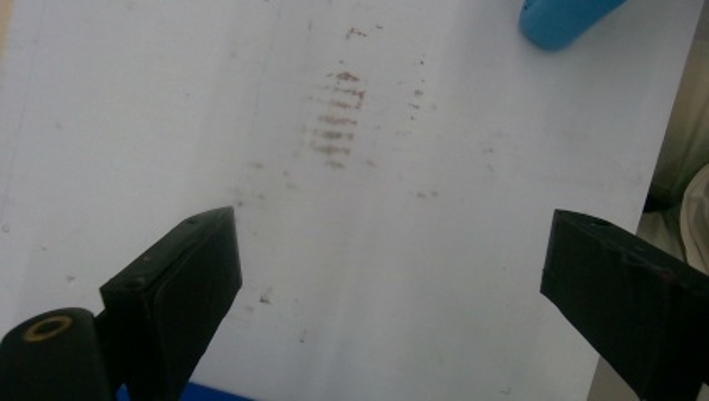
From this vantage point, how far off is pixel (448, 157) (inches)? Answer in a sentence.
The distance from the camera to pixel (448, 157) is 10.7 in.

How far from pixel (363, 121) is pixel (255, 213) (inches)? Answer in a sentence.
Measured point to point, pixel (255, 213) and pixel (363, 121) are 4.3 in apart.

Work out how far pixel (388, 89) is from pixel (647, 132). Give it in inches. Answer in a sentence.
The distance from pixel (388, 89) to pixel (647, 132) is 7.7 in.

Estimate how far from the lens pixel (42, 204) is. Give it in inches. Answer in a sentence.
Pixel (42, 204) appears at a camera distance of 11.2 in.

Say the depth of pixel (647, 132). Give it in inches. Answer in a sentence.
Looking through the camera, pixel (647, 132) is about 10.5 in away.

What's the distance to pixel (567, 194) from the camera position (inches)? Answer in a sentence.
Judging by eye, pixel (567, 194) is 10.6 in from the camera.

